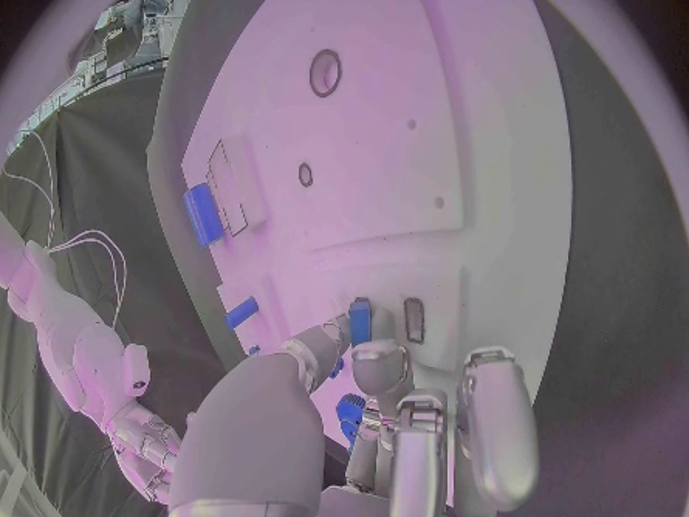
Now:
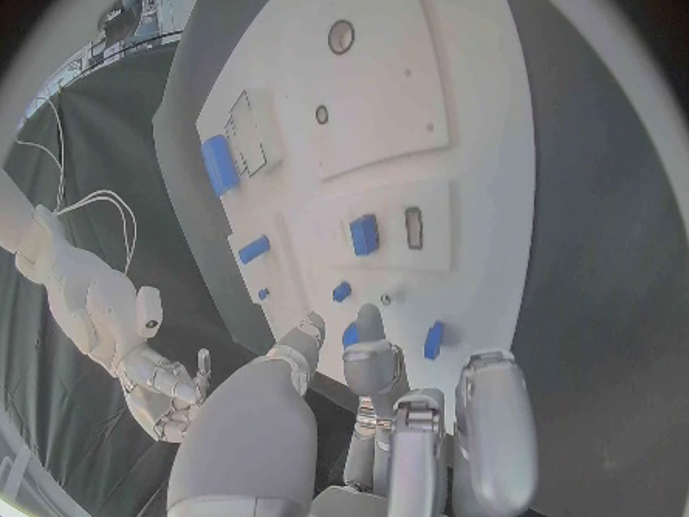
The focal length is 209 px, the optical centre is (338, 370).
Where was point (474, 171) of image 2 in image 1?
[491, 258]
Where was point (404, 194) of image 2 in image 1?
[404, 281]
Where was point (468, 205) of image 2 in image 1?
[481, 298]
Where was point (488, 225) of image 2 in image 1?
[503, 323]
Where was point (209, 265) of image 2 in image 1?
[203, 307]
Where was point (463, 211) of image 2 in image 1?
[475, 305]
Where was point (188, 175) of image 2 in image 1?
[179, 217]
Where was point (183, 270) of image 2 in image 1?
[180, 302]
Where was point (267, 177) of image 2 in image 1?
[251, 236]
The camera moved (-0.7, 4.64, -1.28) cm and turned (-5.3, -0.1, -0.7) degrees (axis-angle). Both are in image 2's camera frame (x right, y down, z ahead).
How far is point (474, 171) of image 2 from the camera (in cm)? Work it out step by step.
Same point in image 1: (491, 258)
Lens distortion: too large to triangulate
Estimated depth ~ 8.8 cm
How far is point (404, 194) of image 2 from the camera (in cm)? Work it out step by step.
Same point in image 1: (404, 281)
Lens distortion: too large to triangulate
Estimated depth ~ 12.1 cm
